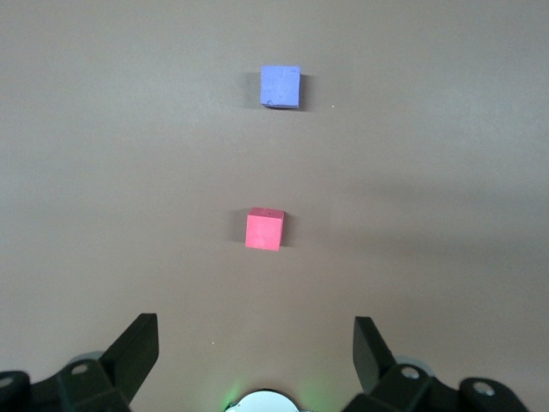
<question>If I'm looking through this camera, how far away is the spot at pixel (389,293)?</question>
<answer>Approx. 644 millimetres</answer>
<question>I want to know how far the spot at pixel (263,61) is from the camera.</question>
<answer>Approx. 569 millimetres</answer>
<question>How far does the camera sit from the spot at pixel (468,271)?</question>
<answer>Approx. 623 millimetres</answer>
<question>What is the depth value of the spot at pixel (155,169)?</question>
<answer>Approx. 624 millimetres</answer>
